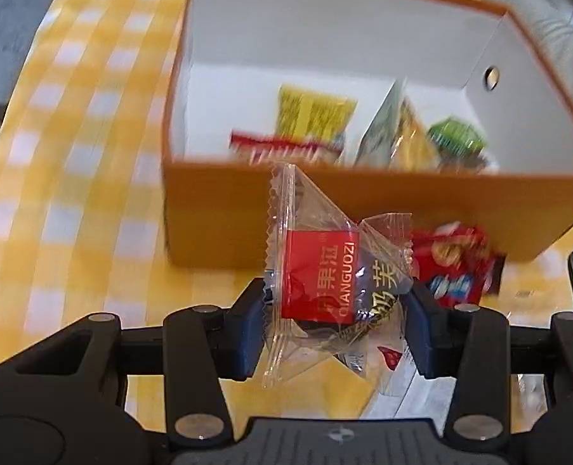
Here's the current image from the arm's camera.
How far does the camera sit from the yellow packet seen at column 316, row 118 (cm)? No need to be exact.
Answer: It's roughly 39 cm from the lens.
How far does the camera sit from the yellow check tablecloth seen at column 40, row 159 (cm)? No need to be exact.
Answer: It's roughly 34 cm from the lens.
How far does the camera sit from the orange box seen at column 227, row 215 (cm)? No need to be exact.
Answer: It's roughly 26 cm from the lens.
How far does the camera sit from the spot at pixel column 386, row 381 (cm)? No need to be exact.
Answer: It's roughly 29 cm from the lens.
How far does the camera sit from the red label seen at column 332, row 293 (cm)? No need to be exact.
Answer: It's roughly 13 cm from the lens.
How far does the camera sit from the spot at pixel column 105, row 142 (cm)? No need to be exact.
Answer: It's roughly 36 cm from the lens.
